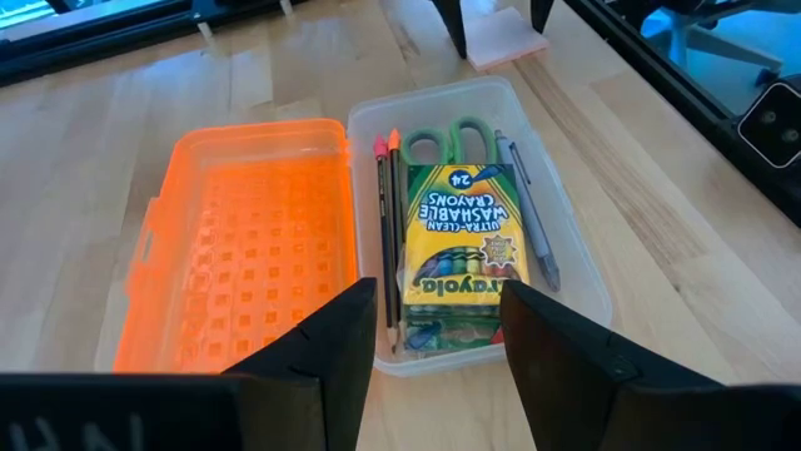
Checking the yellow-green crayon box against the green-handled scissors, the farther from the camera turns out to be the green-handled scissors.
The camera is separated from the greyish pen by 31.2 centimetres.
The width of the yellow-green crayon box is 6.9 centimetres.
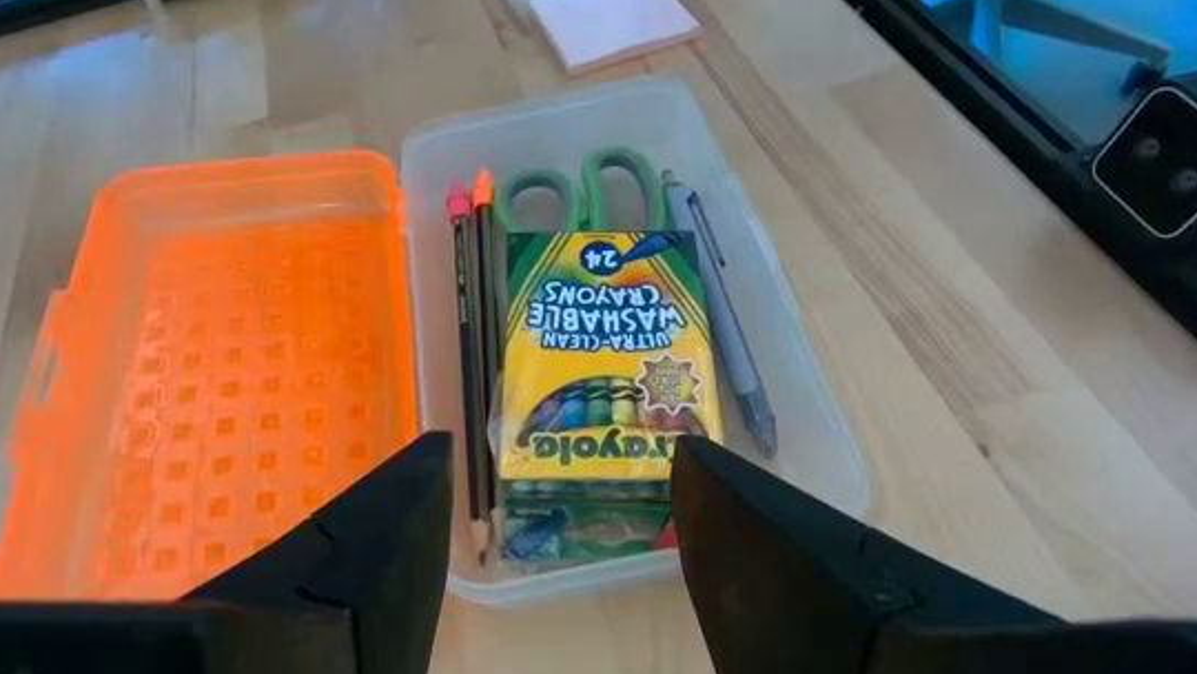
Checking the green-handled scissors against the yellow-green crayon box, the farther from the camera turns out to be the green-handled scissors.
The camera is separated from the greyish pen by 31.3 centimetres.
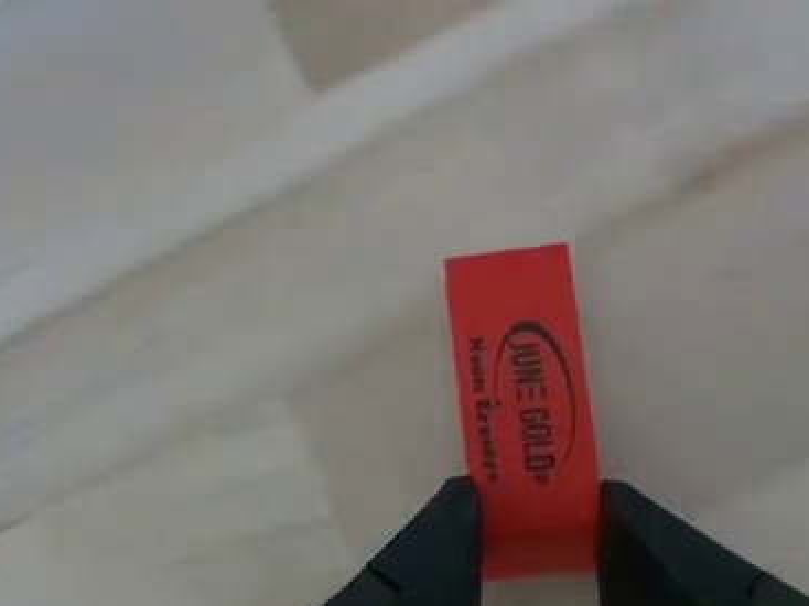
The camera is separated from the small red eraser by 10.4 centimetres.
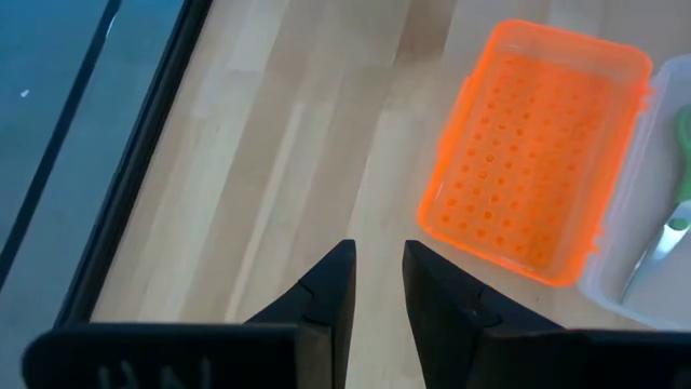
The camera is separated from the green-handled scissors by 28.6 centimetres.
